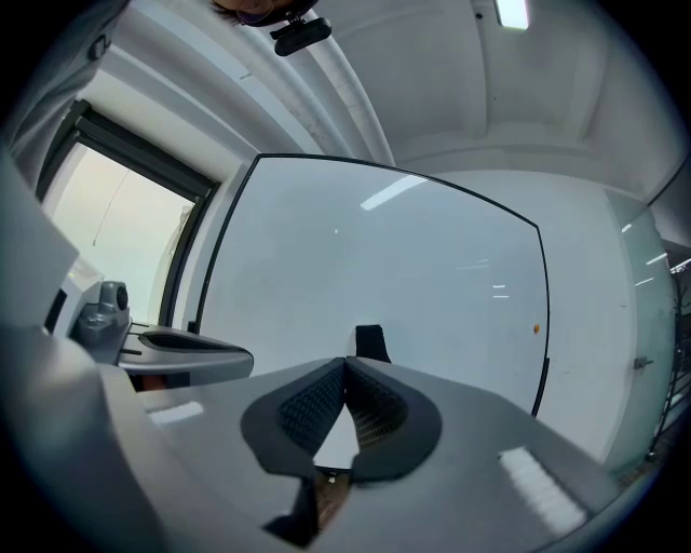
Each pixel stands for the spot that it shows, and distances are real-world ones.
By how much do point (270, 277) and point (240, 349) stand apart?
0.880 feet

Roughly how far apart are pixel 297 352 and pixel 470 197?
2.370 ft

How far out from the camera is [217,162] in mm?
519

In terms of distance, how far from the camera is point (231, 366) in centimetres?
9.7

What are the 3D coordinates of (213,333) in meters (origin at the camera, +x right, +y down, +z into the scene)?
(-0.332, 0.144, 0.327)

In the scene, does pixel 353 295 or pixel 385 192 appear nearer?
pixel 353 295

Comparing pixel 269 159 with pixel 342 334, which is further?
pixel 269 159

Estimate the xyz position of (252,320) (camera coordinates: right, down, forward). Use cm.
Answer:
(-22.0, 10.5, 34.2)

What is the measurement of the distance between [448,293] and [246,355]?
44.6 cm

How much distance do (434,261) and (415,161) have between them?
1.557 m

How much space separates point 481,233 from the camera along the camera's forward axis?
438 millimetres

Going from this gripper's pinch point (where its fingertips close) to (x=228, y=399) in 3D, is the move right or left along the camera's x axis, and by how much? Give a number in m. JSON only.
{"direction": "left", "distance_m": 0.039}

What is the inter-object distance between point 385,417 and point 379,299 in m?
0.316

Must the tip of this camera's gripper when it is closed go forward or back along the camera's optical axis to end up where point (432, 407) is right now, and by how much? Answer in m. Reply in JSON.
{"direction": "back", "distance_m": 0.059}

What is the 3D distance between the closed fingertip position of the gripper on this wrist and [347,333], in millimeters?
258

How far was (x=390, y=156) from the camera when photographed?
69.1 centimetres

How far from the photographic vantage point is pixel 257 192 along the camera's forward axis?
40.7 centimetres

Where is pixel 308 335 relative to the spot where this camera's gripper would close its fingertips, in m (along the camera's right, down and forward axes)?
(-0.079, 0.081, 0.240)

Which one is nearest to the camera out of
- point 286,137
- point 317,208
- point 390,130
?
point 317,208

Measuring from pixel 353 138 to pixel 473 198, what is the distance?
600 mm

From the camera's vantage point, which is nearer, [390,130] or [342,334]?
[342,334]

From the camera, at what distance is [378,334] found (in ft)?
1.060

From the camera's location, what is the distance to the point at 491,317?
0.384 meters

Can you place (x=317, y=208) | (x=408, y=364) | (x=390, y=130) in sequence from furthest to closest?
(x=390, y=130) → (x=317, y=208) → (x=408, y=364)

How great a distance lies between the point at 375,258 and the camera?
39.1cm

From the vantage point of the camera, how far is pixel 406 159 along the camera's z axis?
4.633 ft

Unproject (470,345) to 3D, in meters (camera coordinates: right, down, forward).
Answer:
(0.339, 0.192, 0.365)
